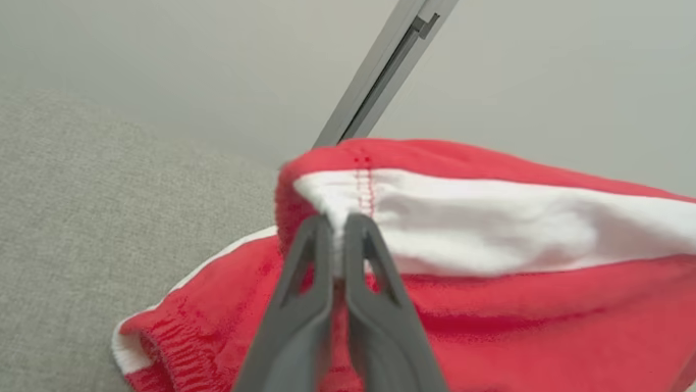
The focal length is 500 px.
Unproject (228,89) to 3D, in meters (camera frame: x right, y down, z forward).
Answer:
(-0.152, -0.136, 0.642)

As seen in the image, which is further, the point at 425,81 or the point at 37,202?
the point at 425,81

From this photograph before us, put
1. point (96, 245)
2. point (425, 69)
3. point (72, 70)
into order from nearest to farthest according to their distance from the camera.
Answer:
point (96, 245) → point (72, 70) → point (425, 69)

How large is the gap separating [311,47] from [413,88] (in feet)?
0.500

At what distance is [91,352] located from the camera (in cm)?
19.2

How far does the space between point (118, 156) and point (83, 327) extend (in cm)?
13.6

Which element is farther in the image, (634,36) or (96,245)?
(634,36)

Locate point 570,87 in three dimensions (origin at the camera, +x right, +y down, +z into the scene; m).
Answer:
(0.319, -0.156, 0.714)

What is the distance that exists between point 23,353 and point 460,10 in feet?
1.973

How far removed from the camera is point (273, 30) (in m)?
0.612

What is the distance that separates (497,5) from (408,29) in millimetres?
117

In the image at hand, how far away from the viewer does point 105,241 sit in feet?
0.783

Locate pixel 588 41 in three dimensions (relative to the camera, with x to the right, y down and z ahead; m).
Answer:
(0.329, -0.211, 0.677)

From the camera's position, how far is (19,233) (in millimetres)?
218

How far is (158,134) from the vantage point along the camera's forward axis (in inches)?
14.20

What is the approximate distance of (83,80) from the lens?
0.606m

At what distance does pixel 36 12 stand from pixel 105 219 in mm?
444

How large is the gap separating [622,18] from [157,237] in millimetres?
672

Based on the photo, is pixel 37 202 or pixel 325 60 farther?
pixel 325 60

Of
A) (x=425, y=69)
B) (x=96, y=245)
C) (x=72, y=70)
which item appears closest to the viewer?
(x=96, y=245)

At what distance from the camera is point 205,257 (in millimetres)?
265

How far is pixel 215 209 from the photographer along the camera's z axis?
306 millimetres

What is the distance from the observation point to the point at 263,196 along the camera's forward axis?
34.8 cm
